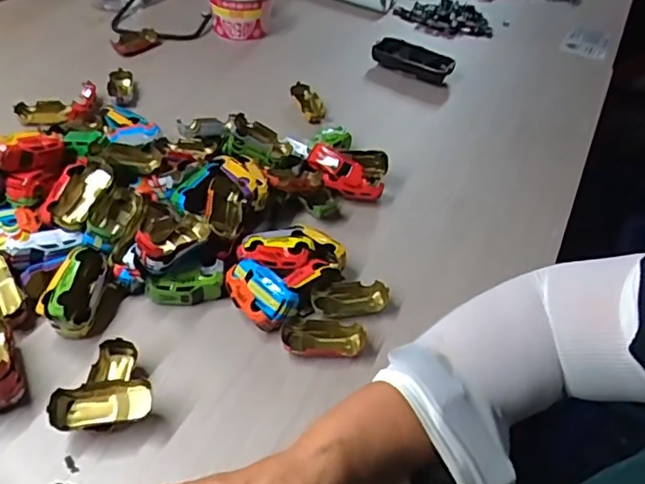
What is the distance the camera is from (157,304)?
0.470 m

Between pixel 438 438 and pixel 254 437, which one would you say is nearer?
pixel 438 438

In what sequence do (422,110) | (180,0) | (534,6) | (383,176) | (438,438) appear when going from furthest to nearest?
(180,0) > (534,6) > (422,110) > (383,176) > (438,438)

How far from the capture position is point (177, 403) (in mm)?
410

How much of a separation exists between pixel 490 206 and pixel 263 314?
284 mm

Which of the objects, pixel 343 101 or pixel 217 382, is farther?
pixel 343 101

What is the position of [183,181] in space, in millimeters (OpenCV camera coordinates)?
(-126, -55, 515)

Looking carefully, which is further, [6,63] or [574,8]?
[574,8]

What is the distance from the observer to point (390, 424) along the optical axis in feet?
1.019

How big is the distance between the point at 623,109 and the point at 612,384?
1.021m

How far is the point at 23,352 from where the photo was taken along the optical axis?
43.0 cm

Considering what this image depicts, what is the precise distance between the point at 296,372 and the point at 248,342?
4.5 centimetres

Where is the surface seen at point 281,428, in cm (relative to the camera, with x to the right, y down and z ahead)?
(-3.0, 13.4, 41.0)

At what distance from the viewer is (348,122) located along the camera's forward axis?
74.1 centimetres

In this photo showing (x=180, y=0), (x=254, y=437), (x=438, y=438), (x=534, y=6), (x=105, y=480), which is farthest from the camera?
(x=180, y=0)

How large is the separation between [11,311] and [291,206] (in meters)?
0.258

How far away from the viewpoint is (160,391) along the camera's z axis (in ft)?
1.360

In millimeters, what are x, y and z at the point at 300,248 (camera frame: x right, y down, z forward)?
(-19, 5, 490)

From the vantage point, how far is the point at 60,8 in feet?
2.553

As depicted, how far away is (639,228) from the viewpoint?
1084 millimetres

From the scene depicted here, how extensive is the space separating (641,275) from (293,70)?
49.8 centimetres

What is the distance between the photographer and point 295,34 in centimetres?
80.3

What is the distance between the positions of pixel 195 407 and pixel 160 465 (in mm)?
47
